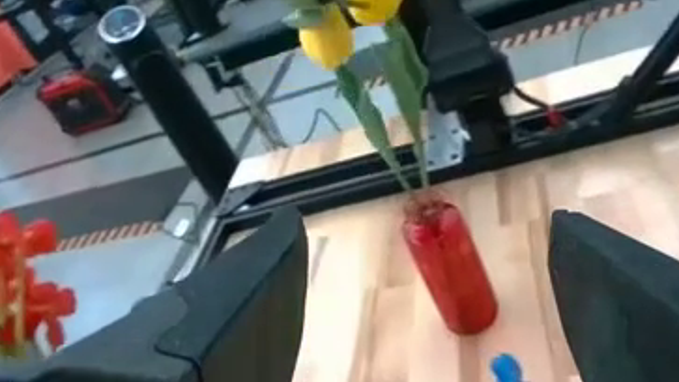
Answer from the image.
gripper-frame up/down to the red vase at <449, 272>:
Down by 22.4cm
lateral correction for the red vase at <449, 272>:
Right
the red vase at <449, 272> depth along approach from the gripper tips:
33.0cm
